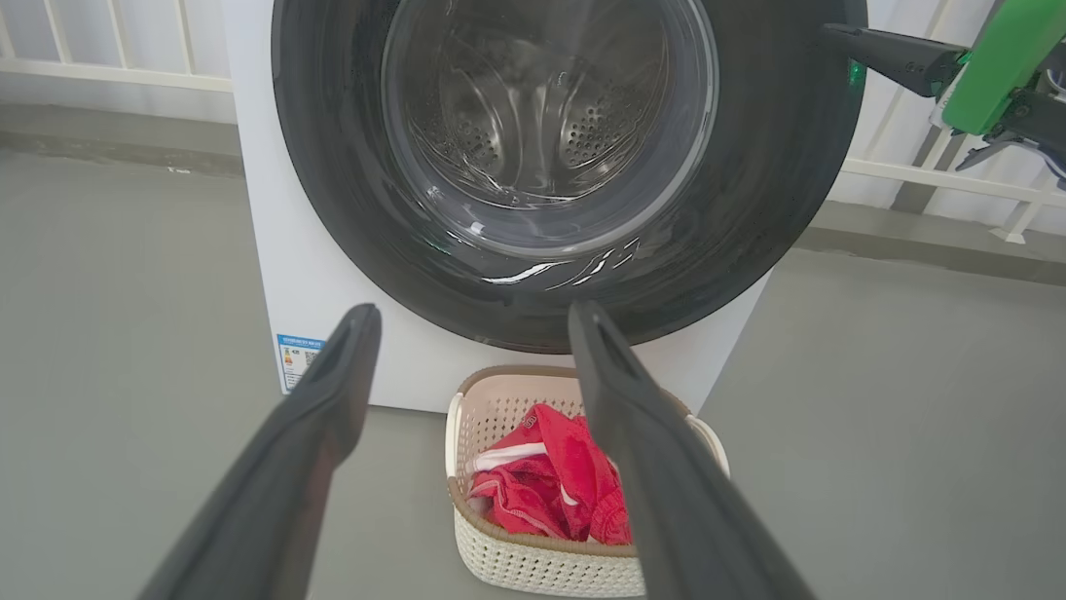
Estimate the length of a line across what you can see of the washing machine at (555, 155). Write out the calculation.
Actual span ≈ 56.6 cm
Endpoints: (243, 155), (844, 155)
Span in the image = 844 − 243 = 601 px
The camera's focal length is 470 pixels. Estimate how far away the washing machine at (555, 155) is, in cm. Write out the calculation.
Depth = focal length × actual span / span in the image = 470 × 56.6 / 601 = 44.3 cm
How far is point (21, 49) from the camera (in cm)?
131.6
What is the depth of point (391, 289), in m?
0.535
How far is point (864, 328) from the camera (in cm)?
104.3
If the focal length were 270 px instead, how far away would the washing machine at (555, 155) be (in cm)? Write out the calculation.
Depth = focal length × actual span / span in the image = 270 × 56.6 / 601 = 25.4 cm
